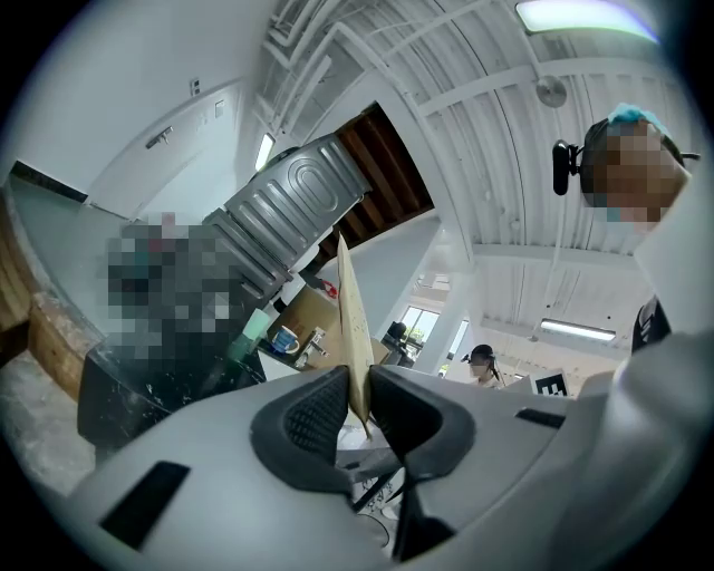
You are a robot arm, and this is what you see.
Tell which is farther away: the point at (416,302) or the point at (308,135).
point at (416,302)
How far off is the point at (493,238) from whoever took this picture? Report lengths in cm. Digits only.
166
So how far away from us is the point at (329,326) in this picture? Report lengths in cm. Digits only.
76
